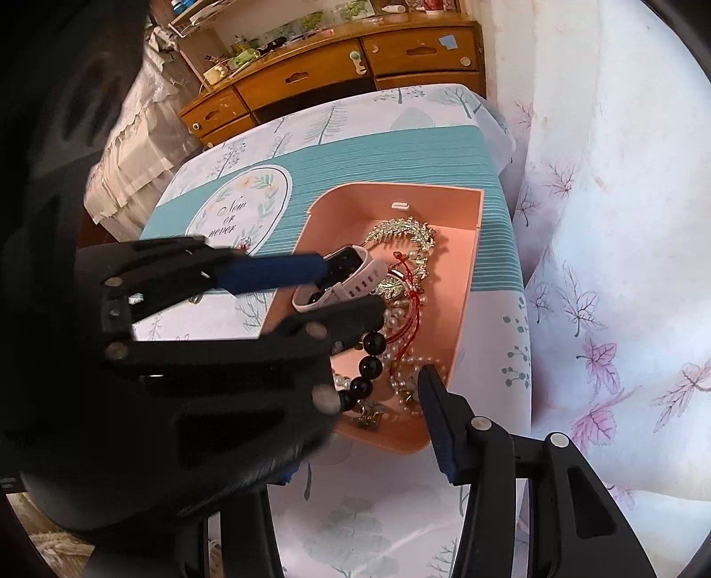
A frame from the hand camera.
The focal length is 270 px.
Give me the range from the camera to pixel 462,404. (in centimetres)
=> It's 8.9 cm away.
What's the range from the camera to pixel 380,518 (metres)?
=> It's roughly 0.148 m from the lens.
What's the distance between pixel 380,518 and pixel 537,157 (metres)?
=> Just about 0.511 m.
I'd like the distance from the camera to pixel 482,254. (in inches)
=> Approximately 8.0 in.
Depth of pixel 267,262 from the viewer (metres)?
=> Around 0.124 m.
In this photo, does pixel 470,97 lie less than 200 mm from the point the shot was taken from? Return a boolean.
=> false
